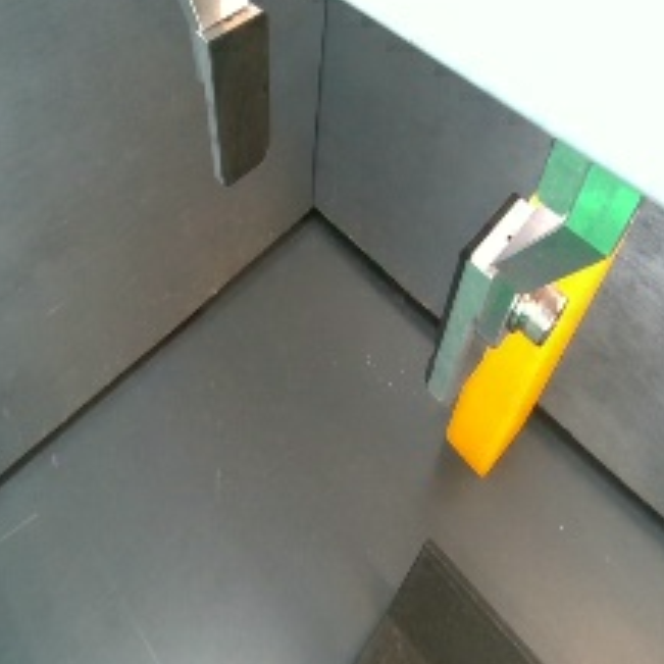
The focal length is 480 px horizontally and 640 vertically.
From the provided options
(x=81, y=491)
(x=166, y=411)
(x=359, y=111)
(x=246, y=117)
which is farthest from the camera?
(x=359, y=111)

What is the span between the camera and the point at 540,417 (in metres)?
0.335

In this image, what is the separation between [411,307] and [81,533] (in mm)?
257

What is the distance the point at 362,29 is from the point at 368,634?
33.9 cm

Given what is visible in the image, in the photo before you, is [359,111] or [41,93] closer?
[41,93]

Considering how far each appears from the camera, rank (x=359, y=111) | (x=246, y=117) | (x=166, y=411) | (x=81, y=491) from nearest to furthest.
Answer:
(x=246, y=117) < (x=81, y=491) < (x=166, y=411) < (x=359, y=111)

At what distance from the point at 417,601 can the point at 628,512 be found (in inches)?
5.94

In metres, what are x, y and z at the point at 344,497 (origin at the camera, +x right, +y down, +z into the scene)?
(0.007, 0.077, 0.298)

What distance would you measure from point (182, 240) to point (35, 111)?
0.109 m

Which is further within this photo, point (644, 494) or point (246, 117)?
point (644, 494)

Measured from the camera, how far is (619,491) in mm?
312

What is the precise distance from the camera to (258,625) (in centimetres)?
25.9

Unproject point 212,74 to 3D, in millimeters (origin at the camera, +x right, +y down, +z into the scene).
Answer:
(-30, -49, 121)

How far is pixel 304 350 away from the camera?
0.351m

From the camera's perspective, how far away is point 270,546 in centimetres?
28.1

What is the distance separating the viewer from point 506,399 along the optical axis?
0.263 m

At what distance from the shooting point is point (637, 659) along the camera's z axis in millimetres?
264

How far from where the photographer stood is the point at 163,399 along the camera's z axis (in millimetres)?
323

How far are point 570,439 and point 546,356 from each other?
0.117 m

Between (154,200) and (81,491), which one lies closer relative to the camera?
(81,491)

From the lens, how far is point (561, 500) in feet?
1.006

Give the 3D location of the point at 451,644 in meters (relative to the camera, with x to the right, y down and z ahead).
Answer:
(0.061, 0.119, 0.244)

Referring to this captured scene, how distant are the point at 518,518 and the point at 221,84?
0.866ft
